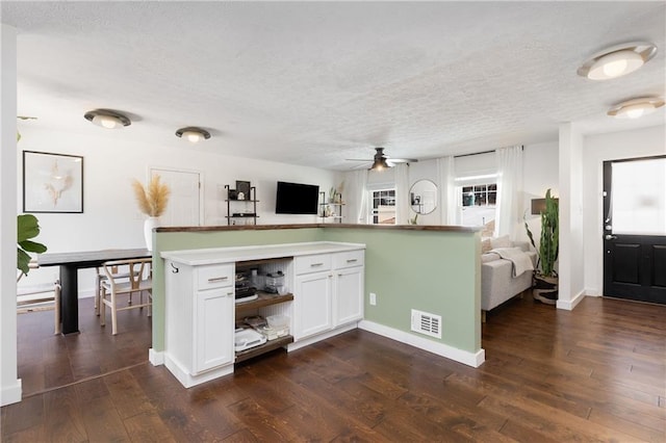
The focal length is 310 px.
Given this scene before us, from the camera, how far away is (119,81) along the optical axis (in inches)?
105

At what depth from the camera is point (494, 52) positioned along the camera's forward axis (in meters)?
2.20

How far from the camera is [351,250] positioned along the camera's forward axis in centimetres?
308

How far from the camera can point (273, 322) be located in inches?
107

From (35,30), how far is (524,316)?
201 inches

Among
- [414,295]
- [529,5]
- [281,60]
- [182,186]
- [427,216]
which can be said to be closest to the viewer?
[529,5]

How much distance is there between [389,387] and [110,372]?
210 cm

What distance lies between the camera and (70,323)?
313cm

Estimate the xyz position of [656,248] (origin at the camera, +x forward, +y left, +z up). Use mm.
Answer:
(4168, -4349, -357)

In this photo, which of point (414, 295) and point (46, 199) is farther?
point (46, 199)

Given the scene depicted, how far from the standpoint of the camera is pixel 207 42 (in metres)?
2.07

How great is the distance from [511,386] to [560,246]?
2.72 metres

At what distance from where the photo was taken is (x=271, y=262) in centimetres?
268

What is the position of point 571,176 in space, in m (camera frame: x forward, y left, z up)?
(4.05, -3.13, 0.59)

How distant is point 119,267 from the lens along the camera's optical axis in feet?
15.6

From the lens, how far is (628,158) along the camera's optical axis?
4340mm

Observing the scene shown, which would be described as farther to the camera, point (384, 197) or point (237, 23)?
point (384, 197)

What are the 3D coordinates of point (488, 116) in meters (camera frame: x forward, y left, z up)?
(3.68, -1.85, 1.24)

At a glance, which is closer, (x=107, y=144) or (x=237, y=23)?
(x=237, y=23)

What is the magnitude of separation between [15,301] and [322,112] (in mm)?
3016

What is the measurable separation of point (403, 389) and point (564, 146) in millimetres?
3846

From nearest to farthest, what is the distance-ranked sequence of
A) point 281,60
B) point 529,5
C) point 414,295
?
point 529,5 < point 281,60 < point 414,295

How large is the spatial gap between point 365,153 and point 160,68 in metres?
3.91
